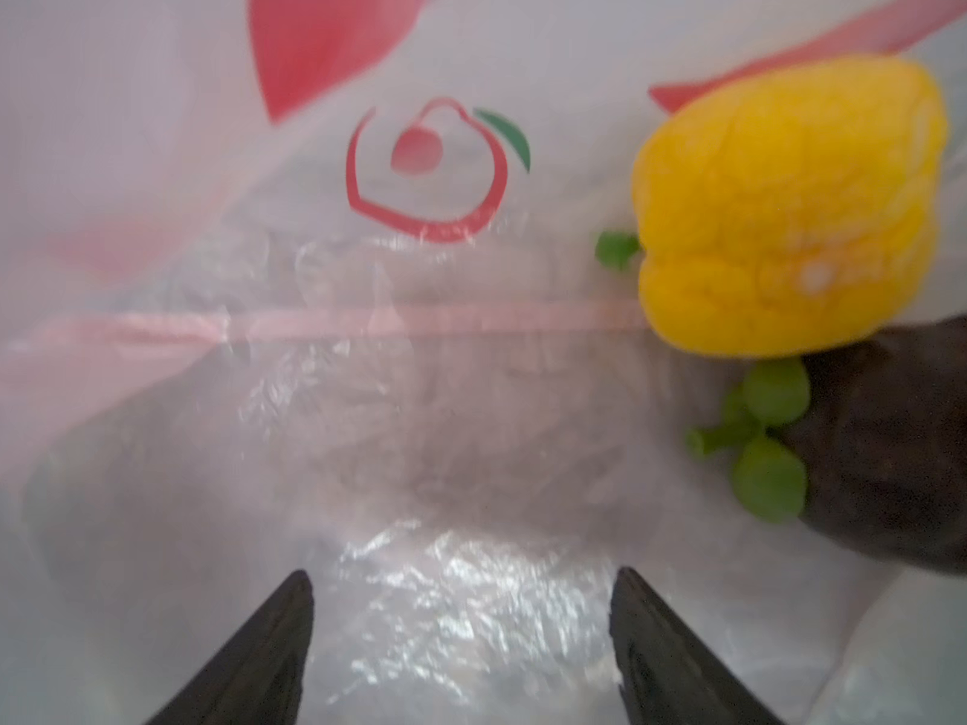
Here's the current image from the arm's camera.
left or right the blackish fruit near (927, 452): right
the yellow fruit near (790, 213) distance along gripper axis (millimeters): 21
lateral correction for the yellow fruit near (790, 213): right
